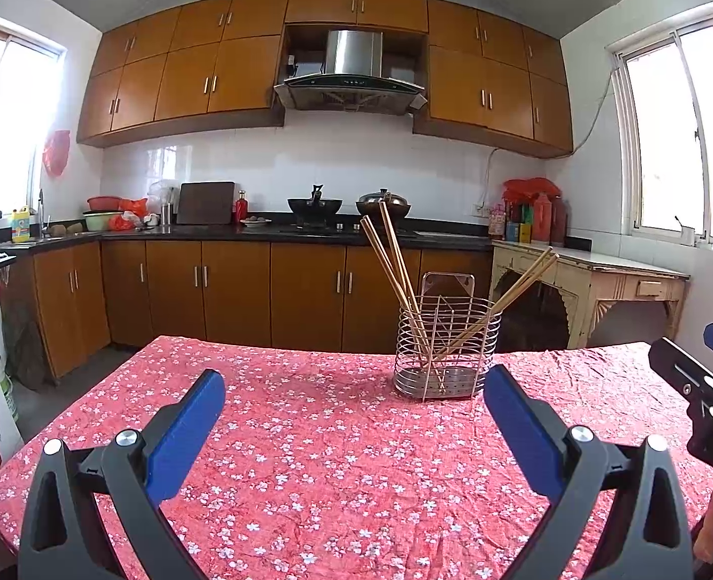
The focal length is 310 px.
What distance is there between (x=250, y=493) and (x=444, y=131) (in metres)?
2.062

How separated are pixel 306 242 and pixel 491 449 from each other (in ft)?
4.278

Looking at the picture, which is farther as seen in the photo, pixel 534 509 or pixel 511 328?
pixel 511 328

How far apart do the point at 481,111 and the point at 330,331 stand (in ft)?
5.096

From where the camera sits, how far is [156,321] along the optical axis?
59.92 inches

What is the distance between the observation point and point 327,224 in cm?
171.7

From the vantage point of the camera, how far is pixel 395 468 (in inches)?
10.95

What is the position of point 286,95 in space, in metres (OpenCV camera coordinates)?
(-0.412, -1.136, 1.548)

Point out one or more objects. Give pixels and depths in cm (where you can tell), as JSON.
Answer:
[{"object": "kitchen counter", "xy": [235, 233], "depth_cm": 147.7}, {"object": "red floral tablecloth", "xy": [316, 463], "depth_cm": 28.0}, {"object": "wire utensil holder", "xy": [444, 343]}]

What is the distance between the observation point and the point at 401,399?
41.1 centimetres

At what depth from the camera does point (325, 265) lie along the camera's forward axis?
1.507m

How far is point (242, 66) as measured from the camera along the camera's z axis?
1397 millimetres

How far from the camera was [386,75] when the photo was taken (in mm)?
1790

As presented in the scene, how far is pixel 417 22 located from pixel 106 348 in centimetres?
284.7

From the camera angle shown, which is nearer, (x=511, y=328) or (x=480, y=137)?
(x=511, y=328)

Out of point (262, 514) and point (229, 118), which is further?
point (229, 118)

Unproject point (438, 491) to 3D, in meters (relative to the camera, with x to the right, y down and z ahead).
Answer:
(0.078, 0.192, 0.244)

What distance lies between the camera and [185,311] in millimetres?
1517
